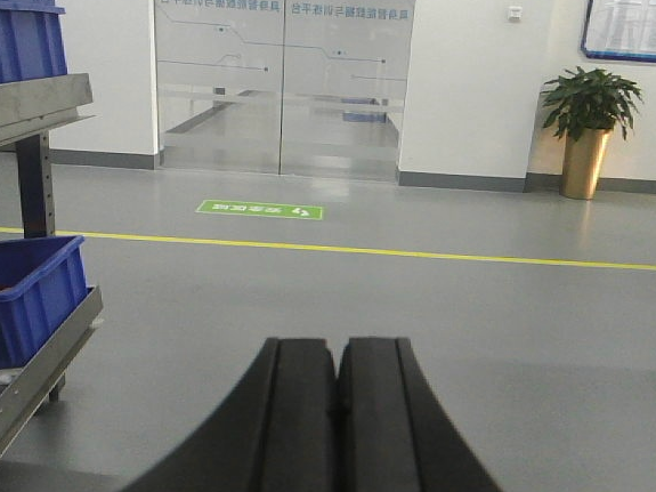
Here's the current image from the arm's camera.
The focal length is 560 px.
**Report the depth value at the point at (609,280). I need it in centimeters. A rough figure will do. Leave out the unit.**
268

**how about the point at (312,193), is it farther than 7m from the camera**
No.

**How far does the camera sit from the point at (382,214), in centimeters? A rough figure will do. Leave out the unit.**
343

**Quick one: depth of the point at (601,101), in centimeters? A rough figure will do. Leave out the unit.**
381

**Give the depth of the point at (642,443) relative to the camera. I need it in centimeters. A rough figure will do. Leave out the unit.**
159

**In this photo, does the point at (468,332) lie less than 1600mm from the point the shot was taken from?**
No.

